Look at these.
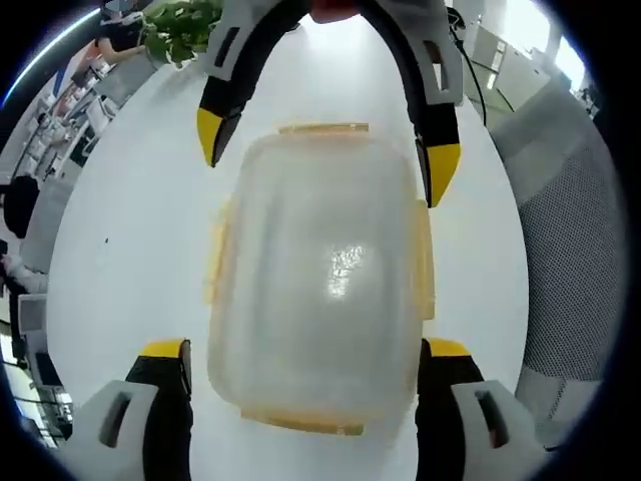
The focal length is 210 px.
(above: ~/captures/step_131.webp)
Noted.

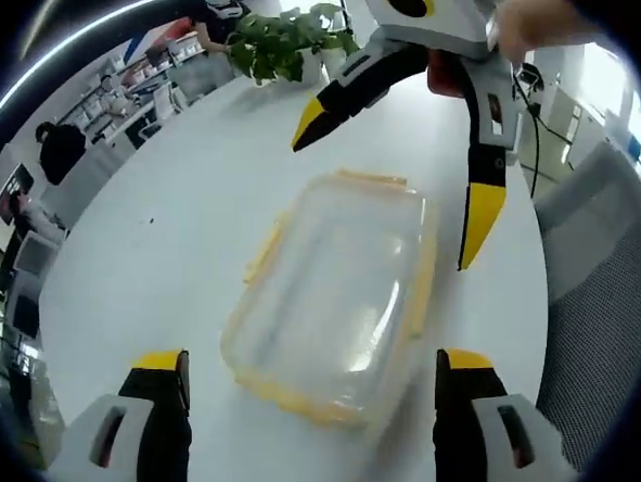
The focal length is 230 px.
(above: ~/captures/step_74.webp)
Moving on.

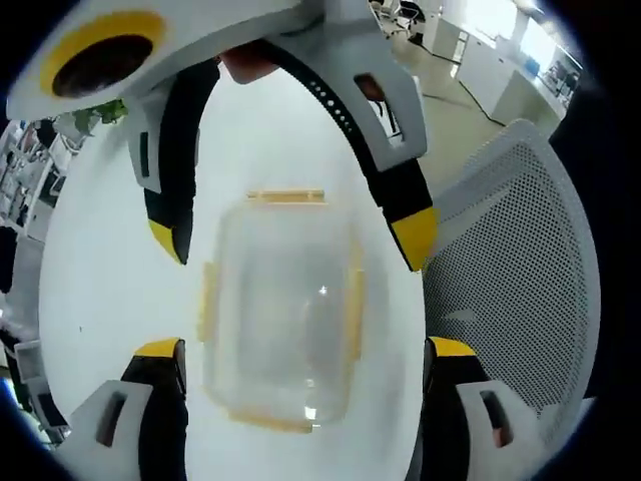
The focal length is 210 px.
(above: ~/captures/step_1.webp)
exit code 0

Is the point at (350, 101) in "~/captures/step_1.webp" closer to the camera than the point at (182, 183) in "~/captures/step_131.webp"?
yes
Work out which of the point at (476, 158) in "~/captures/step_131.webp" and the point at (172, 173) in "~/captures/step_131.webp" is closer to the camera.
the point at (476, 158) in "~/captures/step_131.webp"
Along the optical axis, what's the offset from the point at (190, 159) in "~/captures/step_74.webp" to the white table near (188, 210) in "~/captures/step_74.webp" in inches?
around -4.6 in
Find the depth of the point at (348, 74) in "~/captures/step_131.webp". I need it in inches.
around 10.2 in
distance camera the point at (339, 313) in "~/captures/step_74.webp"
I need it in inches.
around 7.7 in
